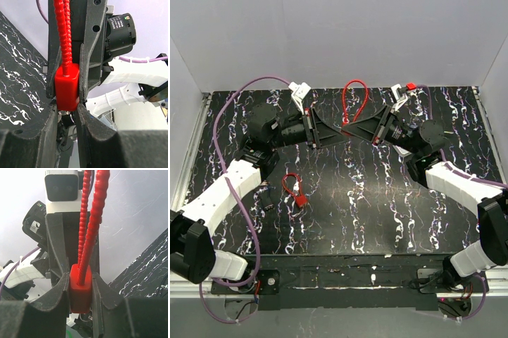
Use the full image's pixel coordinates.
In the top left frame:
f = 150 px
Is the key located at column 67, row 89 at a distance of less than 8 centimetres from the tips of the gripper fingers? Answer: yes
